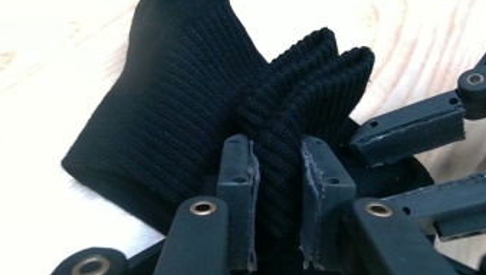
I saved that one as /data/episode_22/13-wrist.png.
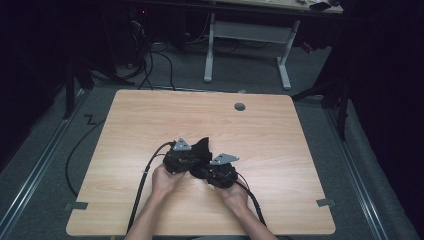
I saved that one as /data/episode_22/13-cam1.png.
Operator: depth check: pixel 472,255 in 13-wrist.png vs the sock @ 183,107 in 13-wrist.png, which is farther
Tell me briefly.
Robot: Pixel 472,255 in 13-wrist.png is the more distant one.
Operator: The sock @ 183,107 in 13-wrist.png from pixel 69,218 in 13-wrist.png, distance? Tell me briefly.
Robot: approx 58 millimeters
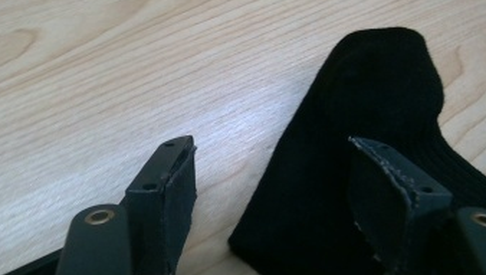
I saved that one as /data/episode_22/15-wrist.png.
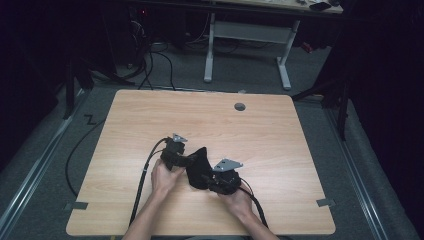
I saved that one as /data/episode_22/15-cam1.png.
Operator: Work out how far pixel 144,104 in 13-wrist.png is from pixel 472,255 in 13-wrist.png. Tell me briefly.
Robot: Estimated: 136 millimeters.
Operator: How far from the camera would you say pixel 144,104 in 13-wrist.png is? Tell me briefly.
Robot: It's roughly 98 millimeters from the lens.
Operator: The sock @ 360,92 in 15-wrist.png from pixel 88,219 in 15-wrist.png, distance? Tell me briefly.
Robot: approx 90 millimeters
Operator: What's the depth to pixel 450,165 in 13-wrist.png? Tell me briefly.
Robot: Somewhere near 144 millimeters.
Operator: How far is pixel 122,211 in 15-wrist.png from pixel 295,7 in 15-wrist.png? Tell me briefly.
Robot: Straight line: 137 millimeters.
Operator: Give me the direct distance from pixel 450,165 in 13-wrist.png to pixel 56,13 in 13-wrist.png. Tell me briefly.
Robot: Roughly 209 millimeters in a straight line.
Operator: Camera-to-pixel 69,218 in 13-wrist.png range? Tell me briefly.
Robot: Looks like 109 millimeters.
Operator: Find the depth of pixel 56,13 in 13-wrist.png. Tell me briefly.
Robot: Pixel 56,13 in 13-wrist.png sits about 162 millimeters away.
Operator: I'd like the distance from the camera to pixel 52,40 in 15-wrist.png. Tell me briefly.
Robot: That's 131 millimeters.
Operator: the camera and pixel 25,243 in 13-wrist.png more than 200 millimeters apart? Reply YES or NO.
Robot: NO
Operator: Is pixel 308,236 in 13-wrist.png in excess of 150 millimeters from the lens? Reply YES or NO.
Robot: NO
